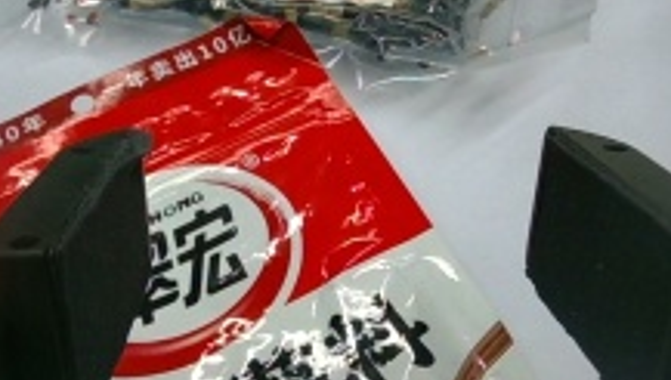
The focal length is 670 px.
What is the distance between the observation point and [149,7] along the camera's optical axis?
285mm

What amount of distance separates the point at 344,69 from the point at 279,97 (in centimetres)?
4.6

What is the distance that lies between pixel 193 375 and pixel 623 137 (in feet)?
0.579

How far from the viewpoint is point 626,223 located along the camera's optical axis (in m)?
0.089

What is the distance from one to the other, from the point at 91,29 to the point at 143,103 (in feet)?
0.270

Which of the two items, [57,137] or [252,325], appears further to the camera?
[57,137]

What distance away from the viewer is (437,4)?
284 mm

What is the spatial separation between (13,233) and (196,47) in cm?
16.9

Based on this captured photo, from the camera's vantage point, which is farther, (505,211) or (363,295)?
(505,211)

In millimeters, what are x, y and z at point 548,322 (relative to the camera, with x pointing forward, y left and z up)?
(201, -63, -40)

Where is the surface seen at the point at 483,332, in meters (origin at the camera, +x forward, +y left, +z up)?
(0.186, -0.040, -0.039)

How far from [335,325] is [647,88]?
6.59 inches

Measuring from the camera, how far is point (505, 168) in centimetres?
24.2

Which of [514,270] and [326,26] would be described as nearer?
[514,270]

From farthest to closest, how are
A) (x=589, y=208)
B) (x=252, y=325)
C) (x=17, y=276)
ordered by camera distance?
(x=252, y=325)
(x=589, y=208)
(x=17, y=276)

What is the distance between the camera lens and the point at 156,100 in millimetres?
225

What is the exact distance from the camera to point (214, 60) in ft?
0.765

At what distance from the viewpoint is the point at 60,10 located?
28.9 centimetres

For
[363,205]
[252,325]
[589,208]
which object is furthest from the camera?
[363,205]

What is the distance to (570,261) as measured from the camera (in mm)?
101

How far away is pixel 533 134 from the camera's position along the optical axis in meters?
0.254

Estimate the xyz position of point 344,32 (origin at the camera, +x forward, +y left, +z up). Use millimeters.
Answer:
(265, -3, 62)

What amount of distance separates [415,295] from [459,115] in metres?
0.092
